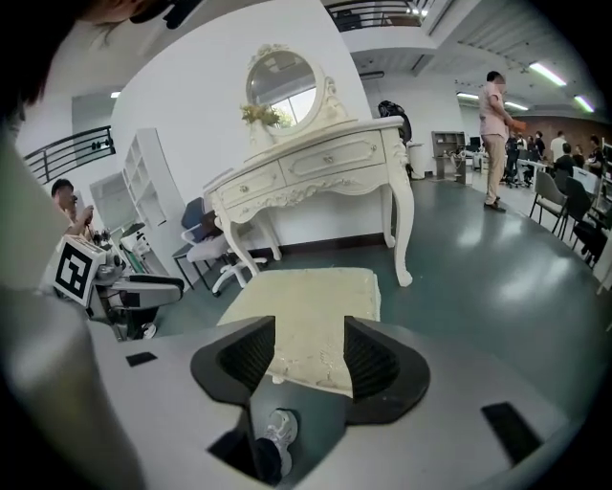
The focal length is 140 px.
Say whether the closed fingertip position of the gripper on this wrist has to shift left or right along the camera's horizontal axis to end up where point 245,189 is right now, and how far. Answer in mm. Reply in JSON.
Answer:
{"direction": "left", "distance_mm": 288}

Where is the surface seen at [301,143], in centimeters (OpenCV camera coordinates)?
(-2.7, -37.2, 45.4)

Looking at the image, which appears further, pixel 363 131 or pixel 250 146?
pixel 250 146

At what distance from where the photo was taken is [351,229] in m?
1.052

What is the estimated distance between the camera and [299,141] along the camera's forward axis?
0.459m

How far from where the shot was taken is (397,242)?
1.956 feet

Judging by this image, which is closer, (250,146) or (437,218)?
(250,146)

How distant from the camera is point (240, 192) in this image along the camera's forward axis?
621mm

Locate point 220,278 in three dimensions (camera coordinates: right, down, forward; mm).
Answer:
(-754, 275, 1099)

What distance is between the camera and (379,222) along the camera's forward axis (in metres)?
0.968

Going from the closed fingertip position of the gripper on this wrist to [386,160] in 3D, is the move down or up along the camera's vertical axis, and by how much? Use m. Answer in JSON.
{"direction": "up", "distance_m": 0.357}

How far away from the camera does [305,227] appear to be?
114.6cm

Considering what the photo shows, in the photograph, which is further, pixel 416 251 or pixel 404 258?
pixel 416 251

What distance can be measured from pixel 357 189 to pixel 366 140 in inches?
6.97

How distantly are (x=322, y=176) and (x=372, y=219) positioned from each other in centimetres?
60.7

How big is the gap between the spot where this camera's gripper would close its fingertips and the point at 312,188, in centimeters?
53.0

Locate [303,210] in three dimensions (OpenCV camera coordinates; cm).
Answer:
(-4.2, -27.5, 106.6)

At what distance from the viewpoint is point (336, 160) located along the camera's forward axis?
46.3 cm

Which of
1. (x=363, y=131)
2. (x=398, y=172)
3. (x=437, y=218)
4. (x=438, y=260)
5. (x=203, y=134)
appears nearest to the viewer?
(x=363, y=131)

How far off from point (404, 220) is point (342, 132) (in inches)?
15.77

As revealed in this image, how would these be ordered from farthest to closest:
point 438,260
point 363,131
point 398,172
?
point 438,260
point 398,172
point 363,131

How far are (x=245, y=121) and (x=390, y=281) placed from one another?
1.372 m

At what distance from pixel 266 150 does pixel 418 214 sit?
4.715ft

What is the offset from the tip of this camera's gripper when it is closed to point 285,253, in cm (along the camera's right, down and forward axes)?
(-21.5, 0.8, 122.6)

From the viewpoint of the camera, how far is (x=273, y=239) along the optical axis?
3.900 ft

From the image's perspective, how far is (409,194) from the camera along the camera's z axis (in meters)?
0.458

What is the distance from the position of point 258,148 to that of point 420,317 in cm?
124.4
